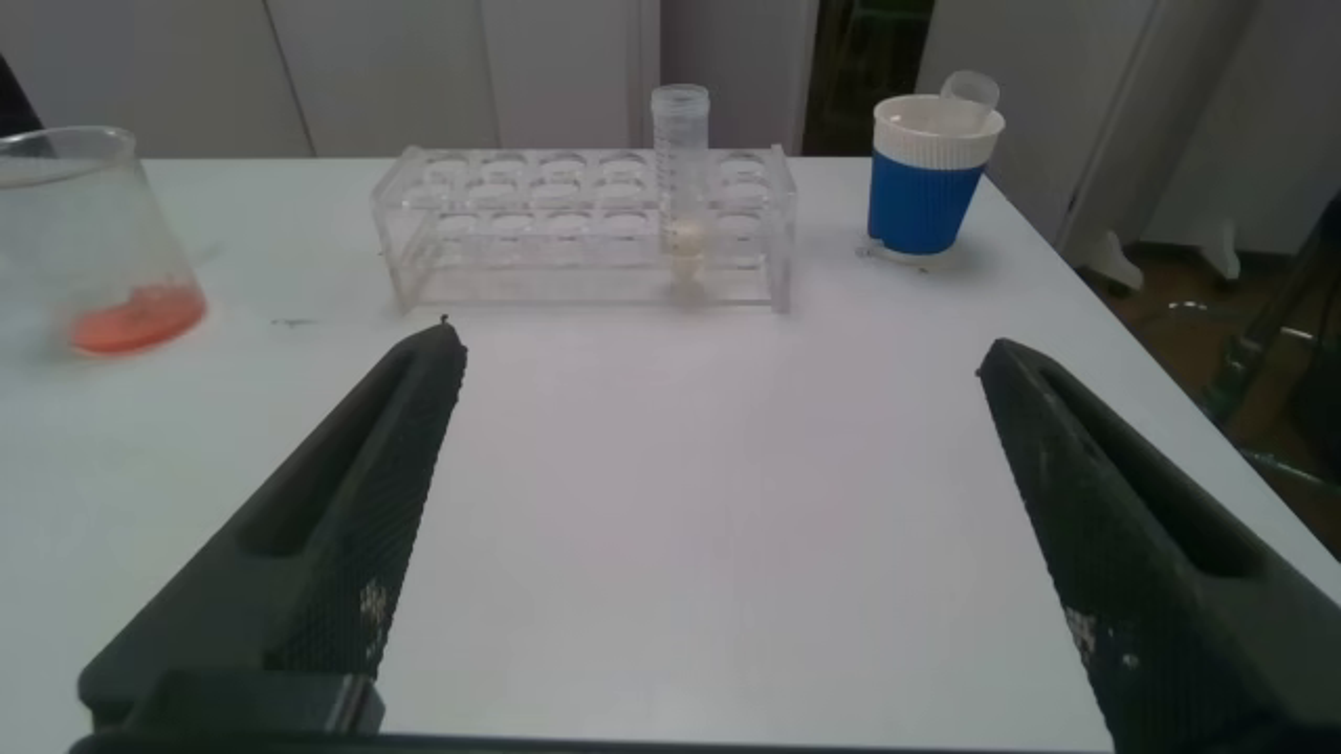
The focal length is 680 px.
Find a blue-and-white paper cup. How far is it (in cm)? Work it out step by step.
Position in the image: (929, 166)
Opposite edges: (930, 253), (940, 96)
Apparent span = sqrt((940 - 930)^2 + (253 - 96)^2) = 157 px
Physical span ≈ 10.0 cm
Depth = focal length * physical span / apparent span = 680 * 10.0 / 157 = 43.3 cm
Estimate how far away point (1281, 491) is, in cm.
112.4
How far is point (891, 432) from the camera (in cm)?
33.1
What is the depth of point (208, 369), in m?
0.37
